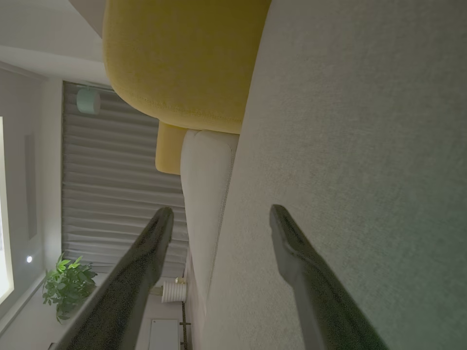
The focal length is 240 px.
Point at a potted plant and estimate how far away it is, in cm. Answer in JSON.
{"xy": [69, 283], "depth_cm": 320.8}
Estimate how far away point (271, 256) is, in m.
0.24
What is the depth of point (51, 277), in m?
3.30
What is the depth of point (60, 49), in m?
1.59
